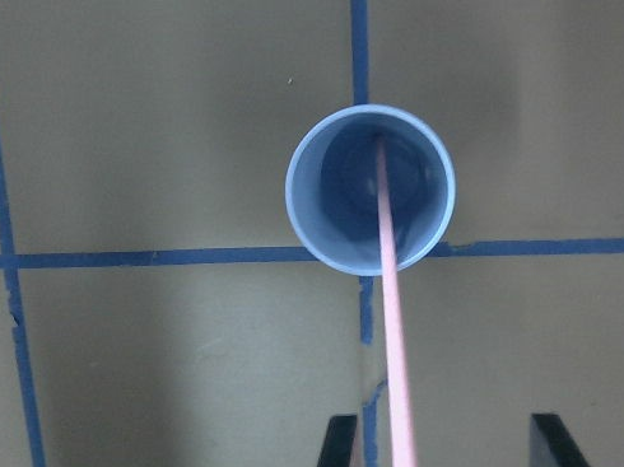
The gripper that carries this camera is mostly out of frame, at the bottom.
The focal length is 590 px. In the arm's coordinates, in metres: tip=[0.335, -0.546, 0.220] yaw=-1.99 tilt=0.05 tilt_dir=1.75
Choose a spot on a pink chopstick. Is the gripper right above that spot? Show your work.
Pink chopstick: at (404, 453)
Spot straight below the gripper: (433, 273)
Offset right in the picture ≈ -0.013 m
Offset up in the picture ≈ -0.023 m
Picture right, in the arm's axes = (cos(yaw), sin(yaw)) = (cos(-1.99), sin(-1.99)) = (-0.407, -0.913)
Picture up, in the arm's axes = (-sin(yaw), cos(yaw)) = (0.913, -0.407)
Move = offset right × picture right + offset up × picture up = -0.013 × (-0.407, -0.913) + (-0.023) × (0.913, -0.407) = (-0.016, 0.021) m
Goal = tip + move = (0.335, -0.546) + (-0.016, 0.021) = (0.319, -0.525) m
Distance to move = √((-0.016)² + 0.021²) = 0.026 m
Lined up (within 0.02 m)? 0.026 ≥ 0.02, so no
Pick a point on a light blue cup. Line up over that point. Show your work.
Light blue cup: at (330, 192)
Spot straight below the gripper: (433, 273)
Offset right in the picture ≈ -0.061 m
Offset up in the picture ≈ 0.056 m
Picture right, in the arm's axes = (cos(yaw), sin(yaw)) = (cos(-1.99), sin(-1.99)) = (-0.407, -0.913)
Picture up, in the arm's axes = (-sin(yaw), cos(yaw)) = (0.913, -0.407)
Move = offset right × picture right + offset up × picture up = -0.061 × (-0.407, -0.913) + 0.056 × (0.913, -0.407) = (0.076, 0.033) m
Goal = tip + move = (0.335, -0.546) + (0.076, 0.033) = (0.411, -0.513) m
Distance to move = √(0.076² + 0.033²) = 0.083 m
Lined up before moving (within 0.02 m)? 0.083 ≥ 0.02, so no
